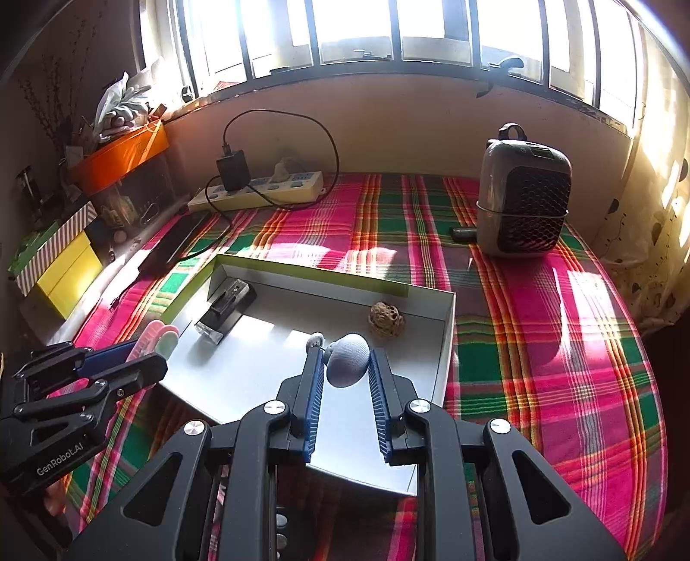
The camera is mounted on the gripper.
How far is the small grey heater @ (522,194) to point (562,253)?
around 5.7 inches
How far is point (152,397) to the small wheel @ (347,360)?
around 8.1 inches
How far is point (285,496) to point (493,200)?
around 12.0 inches
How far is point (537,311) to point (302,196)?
around 14.0 inches
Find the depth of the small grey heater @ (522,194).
around 8.0 inches
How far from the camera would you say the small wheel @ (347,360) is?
around 4.3 inches
